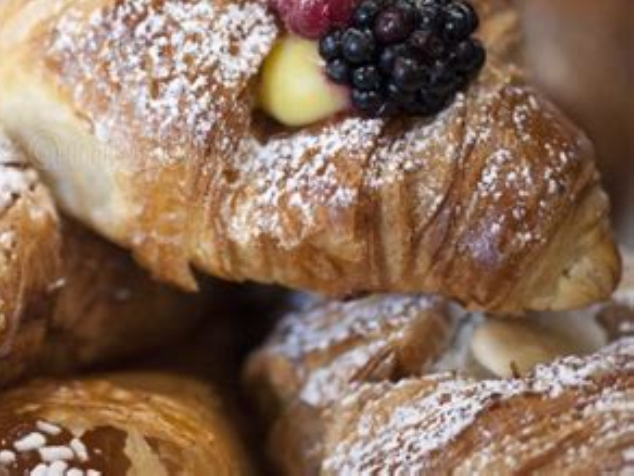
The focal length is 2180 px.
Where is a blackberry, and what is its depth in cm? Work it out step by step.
Position in the image: (404, 53)
Opposite edges: (326, 72), (472, 35)
Size in pixels = sqrt((472 - 326)^2 + (72 - 35)^2) = 151 px
Real size: about 2.3 cm
Distance from the camera = focal length * real size / size in pixels = 2180 * 2.3 / 151 = 33.2 cm
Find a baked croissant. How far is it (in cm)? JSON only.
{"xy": [187, 48], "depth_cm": 33.9}
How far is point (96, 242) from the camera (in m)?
0.358
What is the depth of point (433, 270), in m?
0.330
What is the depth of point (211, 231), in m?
0.336
